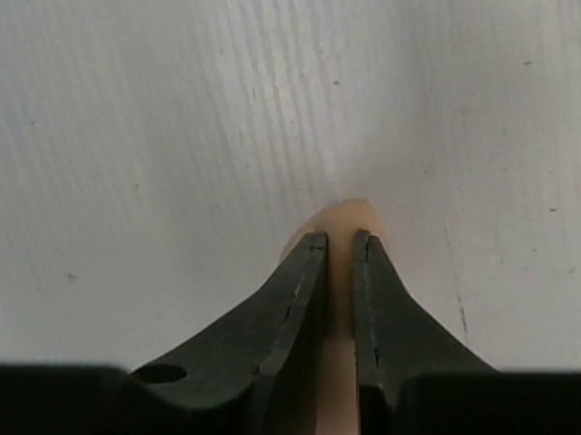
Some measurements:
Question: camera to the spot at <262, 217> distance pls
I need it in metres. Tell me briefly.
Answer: Roughly 0.194 m from the viewpoint.

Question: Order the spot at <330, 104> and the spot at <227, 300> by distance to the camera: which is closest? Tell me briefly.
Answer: Going with the spot at <330, 104>.

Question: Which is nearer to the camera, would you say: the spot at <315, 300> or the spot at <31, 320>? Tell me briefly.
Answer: Pretty sure it's the spot at <315, 300>.

